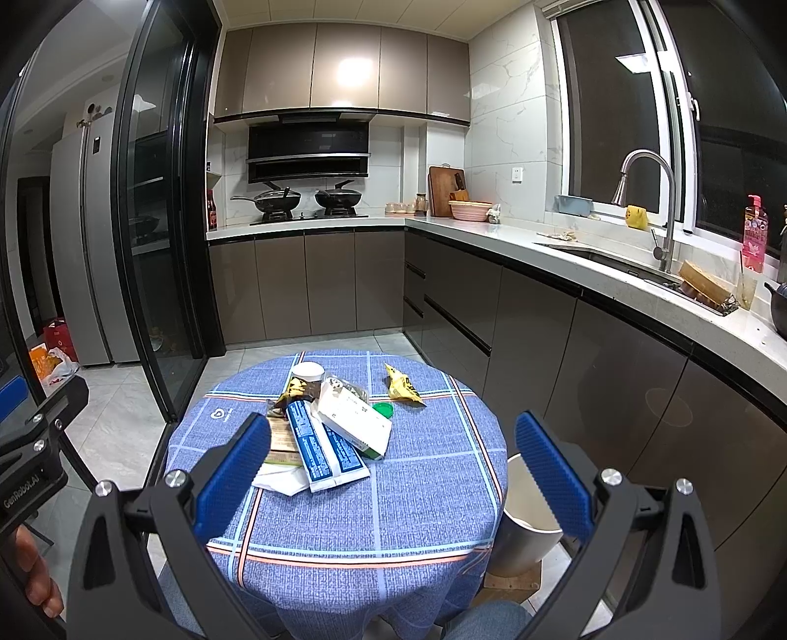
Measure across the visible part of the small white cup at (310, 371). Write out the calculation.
Actual size ≈ 5.6 cm
Edge pixels: (291, 371), (324, 371)
Size in pixels = 324 − 291 = 33 px
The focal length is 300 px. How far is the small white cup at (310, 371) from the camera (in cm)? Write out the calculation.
Depth = focal length × actual size / size in pixels = 300 × 5.6 / 33 = 50.9 cm
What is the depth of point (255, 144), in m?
1.739
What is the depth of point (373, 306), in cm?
202.2
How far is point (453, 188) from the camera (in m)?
1.996
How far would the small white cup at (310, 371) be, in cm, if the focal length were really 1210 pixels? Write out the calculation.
Depth = focal length × actual size / size in pixels = 1210 × 5.6 / 33 = 205.3 cm
